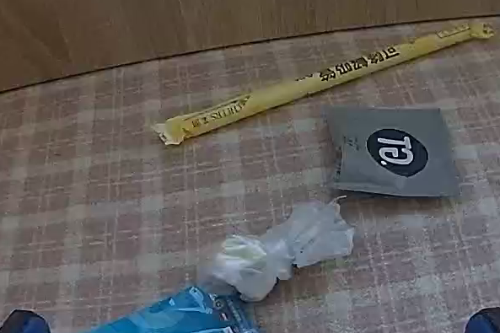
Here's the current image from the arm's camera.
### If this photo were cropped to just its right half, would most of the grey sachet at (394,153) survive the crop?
Yes

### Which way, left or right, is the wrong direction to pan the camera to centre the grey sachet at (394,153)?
Left

